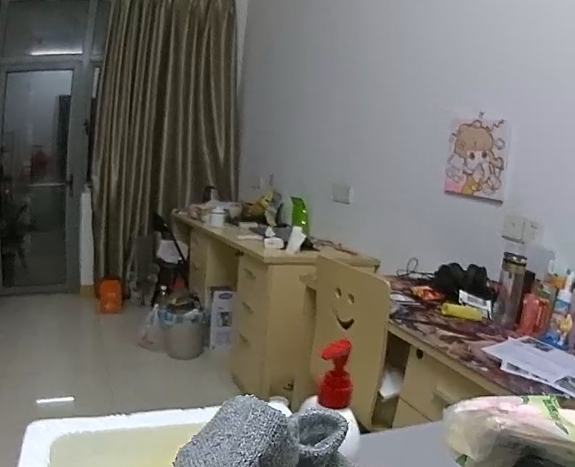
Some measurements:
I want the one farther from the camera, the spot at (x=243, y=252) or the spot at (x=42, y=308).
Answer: In this photo, of the spot at (x=243, y=252) and the spot at (x=42, y=308), the more distant one is the spot at (x=42, y=308).
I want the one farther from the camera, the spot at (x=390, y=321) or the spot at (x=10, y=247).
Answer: In this photo, of the spot at (x=390, y=321) and the spot at (x=10, y=247), the more distant one is the spot at (x=10, y=247).
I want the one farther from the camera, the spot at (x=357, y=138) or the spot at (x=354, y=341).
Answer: In this photo, of the spot at (x=357, y=138) and the spot at (x=354, y=341), the more distant one is the spot at (x=357, y=138).
